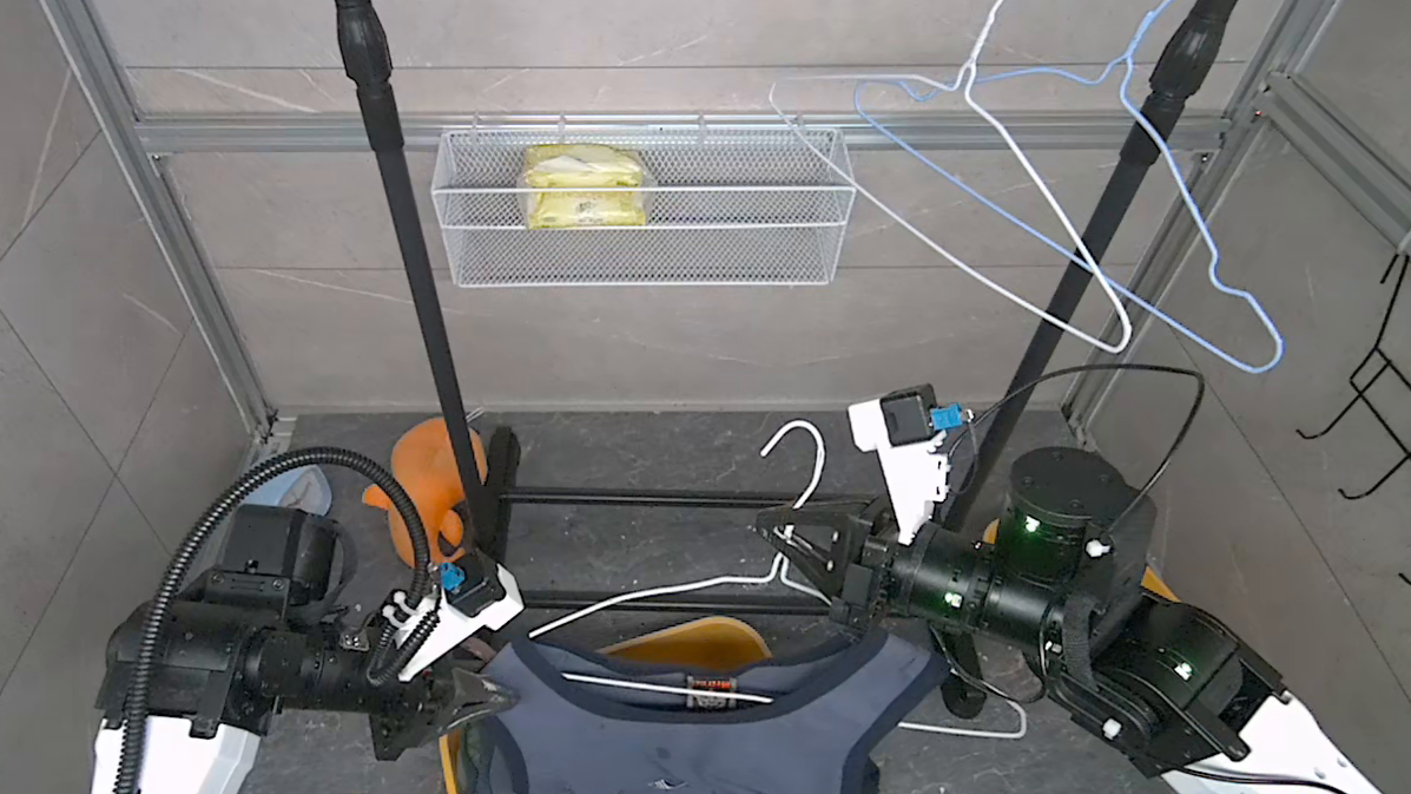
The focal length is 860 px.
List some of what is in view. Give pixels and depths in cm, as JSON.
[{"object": "dark grey tank top", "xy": [611, 788], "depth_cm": 75.0}, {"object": "white wire basket", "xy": [561, 205], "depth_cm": 87.9}, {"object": "yellow item in basket", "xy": [569, 186], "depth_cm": 88.7}, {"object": "black clothes rack", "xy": [1185, 59], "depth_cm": 57.7}, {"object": "orange plush toy", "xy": [423, 452], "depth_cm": 107.4}]
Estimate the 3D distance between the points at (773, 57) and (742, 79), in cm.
3.8
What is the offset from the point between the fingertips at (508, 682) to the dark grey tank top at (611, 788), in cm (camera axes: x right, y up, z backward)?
7.6, -11.6, -10.0
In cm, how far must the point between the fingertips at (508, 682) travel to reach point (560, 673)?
4.0
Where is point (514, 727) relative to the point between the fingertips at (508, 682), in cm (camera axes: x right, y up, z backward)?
0.1, -4.0, -2.3
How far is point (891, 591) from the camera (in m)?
0.535
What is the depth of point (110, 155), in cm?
92.4
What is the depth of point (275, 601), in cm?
50.6
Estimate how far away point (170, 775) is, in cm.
41.8
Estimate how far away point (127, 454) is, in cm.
96.0
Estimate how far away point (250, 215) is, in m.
1.024
